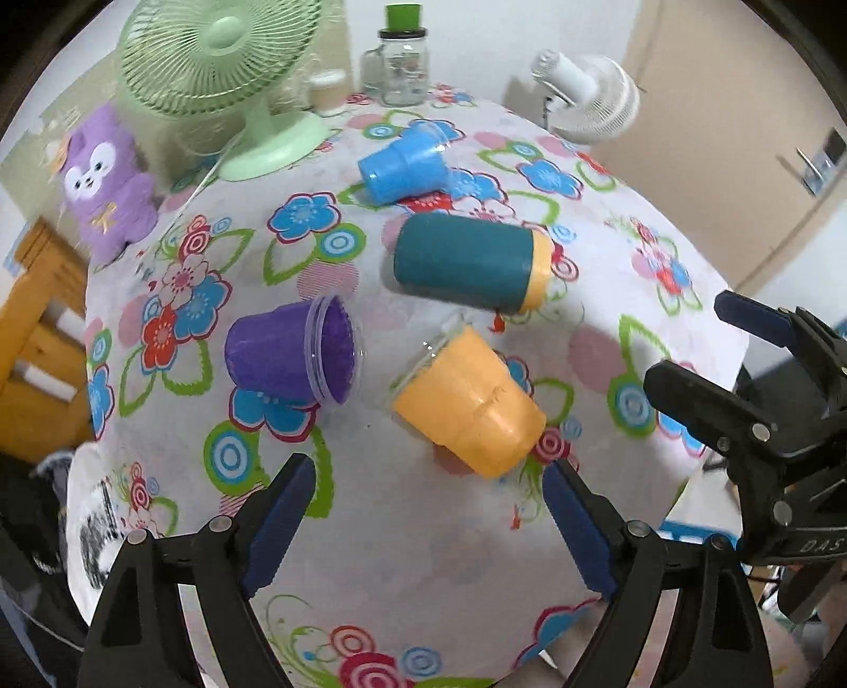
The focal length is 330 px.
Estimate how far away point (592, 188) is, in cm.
32.7
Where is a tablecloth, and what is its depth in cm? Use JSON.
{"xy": [477, 556], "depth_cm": 18.7}
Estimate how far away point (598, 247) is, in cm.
28.6
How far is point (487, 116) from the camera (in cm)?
38.9
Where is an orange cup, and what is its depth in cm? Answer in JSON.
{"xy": [469, 405], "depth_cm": 16.2}
